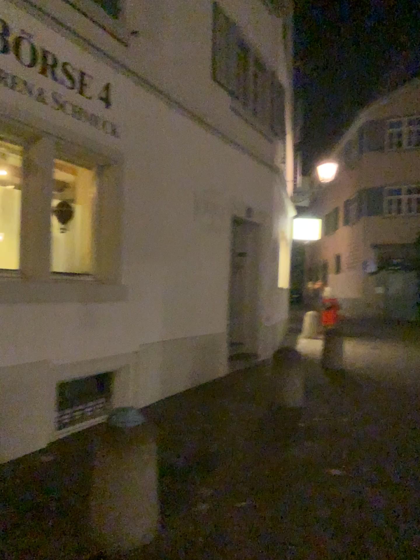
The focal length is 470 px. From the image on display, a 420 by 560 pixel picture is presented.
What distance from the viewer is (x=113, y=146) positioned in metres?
4.63

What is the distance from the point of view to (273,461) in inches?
150

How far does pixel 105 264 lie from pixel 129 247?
0.32 m

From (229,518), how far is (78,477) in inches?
45.8

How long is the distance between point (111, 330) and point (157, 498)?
7.00 ft

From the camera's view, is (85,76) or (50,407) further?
(85,76)

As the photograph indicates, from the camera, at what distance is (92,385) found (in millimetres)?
4609

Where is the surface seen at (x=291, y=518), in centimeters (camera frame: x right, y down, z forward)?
(51, 154, 295)

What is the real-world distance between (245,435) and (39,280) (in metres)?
2.35

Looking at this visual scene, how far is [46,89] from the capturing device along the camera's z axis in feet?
12.8

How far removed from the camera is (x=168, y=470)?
11.8 ft

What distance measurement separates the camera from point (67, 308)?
415cm

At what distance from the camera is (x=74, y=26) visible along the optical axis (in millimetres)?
4148

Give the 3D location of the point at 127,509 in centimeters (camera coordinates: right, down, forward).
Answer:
(-44, 127, 254)

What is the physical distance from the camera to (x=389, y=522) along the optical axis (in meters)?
2.97

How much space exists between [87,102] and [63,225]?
1.17 m

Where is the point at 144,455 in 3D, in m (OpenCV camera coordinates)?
(-0.36, 1.02, 2.63)

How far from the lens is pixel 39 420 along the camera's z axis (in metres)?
3.88

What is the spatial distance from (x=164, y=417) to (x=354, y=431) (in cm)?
193
